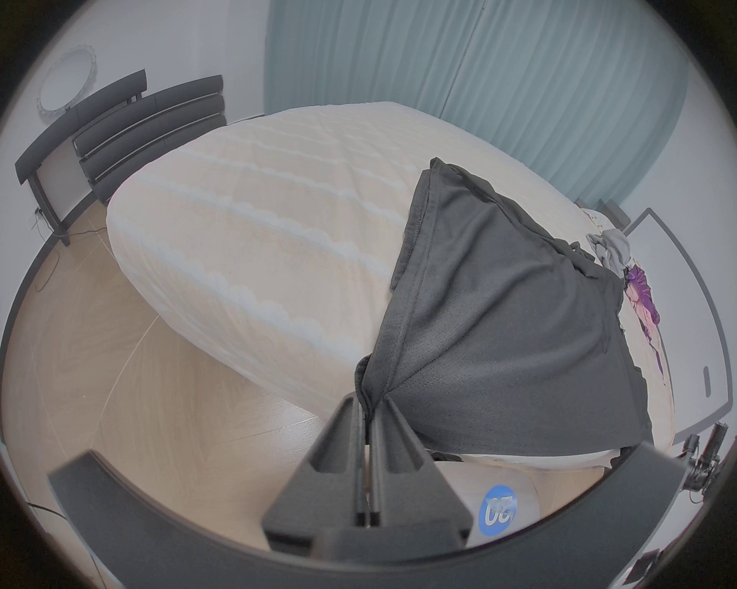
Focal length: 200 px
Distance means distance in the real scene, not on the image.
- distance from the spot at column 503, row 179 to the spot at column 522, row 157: 47.3 inches.
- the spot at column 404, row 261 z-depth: 6.8 inches.
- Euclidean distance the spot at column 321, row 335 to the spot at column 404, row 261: 3.7 inches.
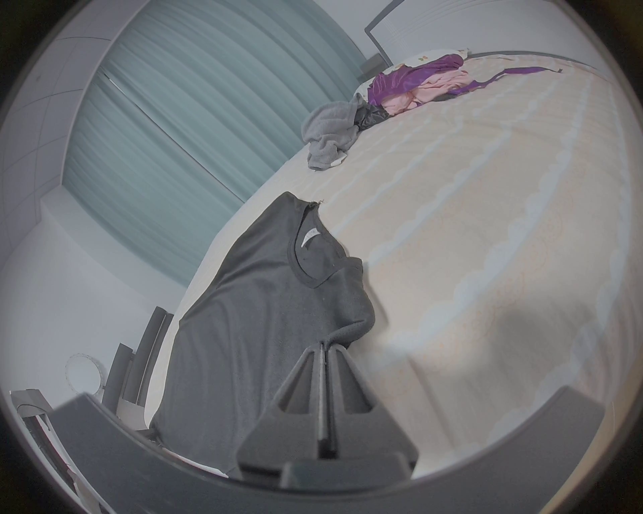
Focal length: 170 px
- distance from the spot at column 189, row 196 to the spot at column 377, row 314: 77.8 inches.
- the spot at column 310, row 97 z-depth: 44.0 inches.
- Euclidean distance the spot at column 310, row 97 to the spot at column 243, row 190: 40.1 inches.
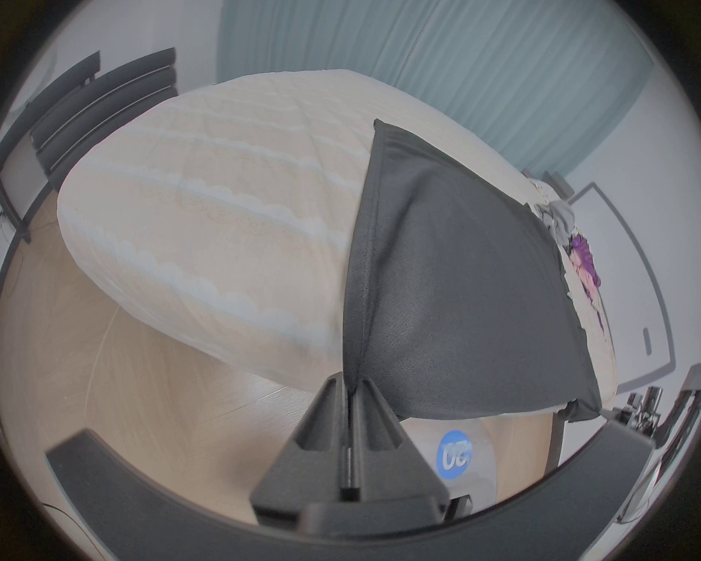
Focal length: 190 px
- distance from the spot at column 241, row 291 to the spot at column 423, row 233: 6.4 inches.
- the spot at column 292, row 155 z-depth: 7.0 inches.
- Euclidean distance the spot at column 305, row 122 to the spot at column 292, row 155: 4.2 inches.
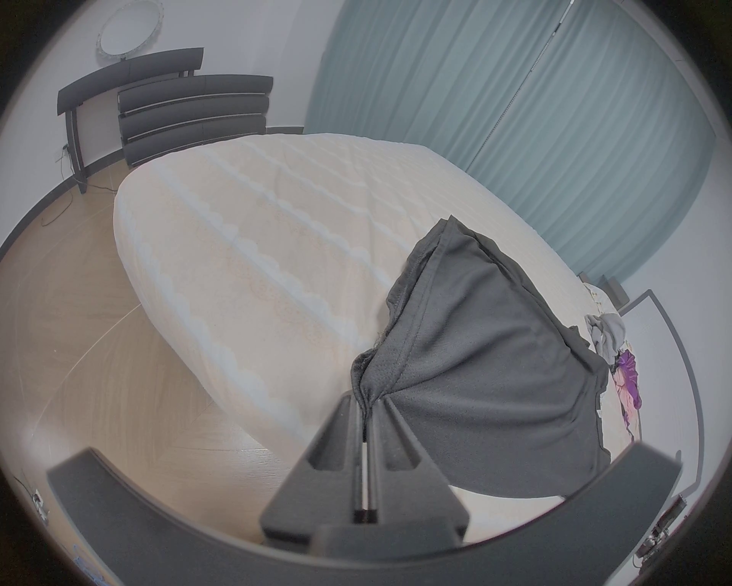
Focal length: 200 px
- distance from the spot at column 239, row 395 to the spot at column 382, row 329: 4.8 inches.
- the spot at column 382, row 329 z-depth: 6.7 inches.
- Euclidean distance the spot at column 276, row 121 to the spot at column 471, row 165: 72.9 inches.
